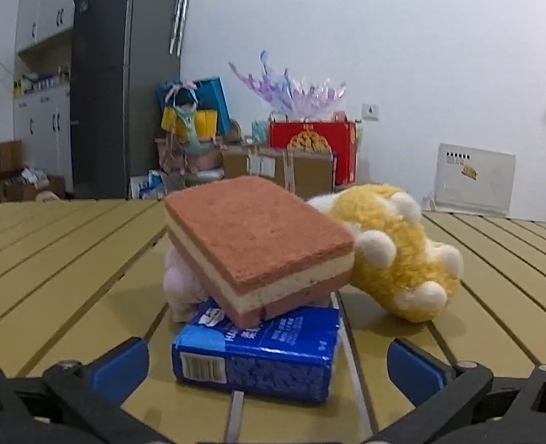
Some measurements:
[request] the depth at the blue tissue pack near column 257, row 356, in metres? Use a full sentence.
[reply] The depth of the blue tissue pack near column 257, row 356 is 0.153 metres.
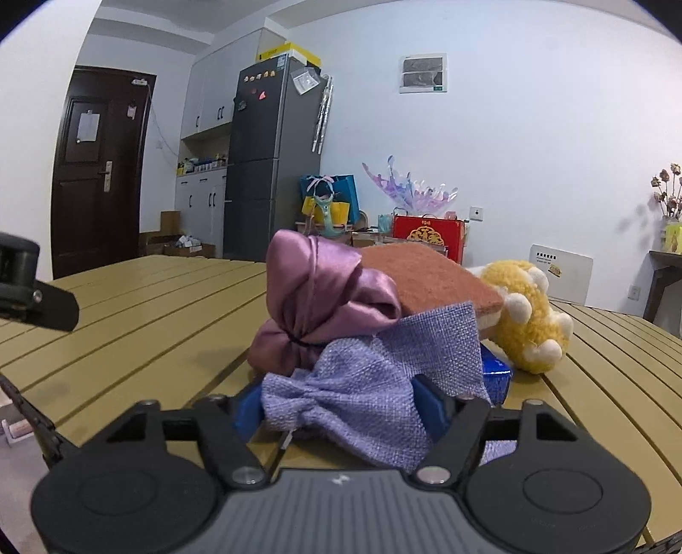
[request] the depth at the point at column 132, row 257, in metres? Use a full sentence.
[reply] The depth of the point at column 132, row 257 is 2.816 metres.
